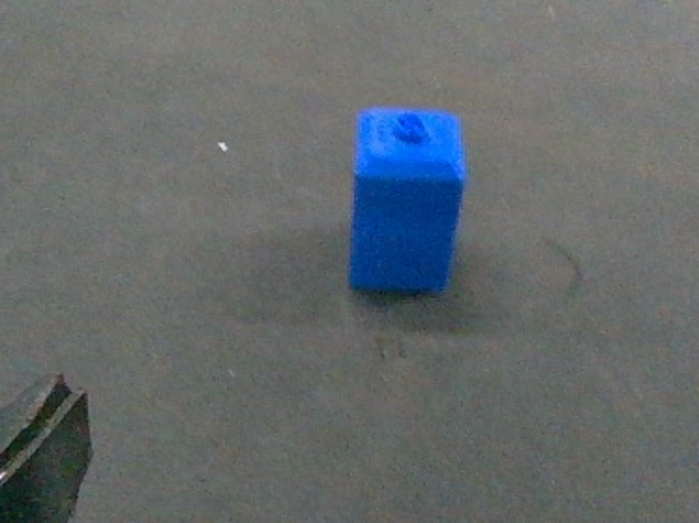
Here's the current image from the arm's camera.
Would a ruler show the blue block as wider than 0.02 metres? (Y/N)
Answer: Y
What is the real-world size of the blue block at its longest? Measure in m.
Answer: approximately 0.082 metres
What's the camera's distance to the blue block? Measure in m.
Answer: approximately 0.308 metres
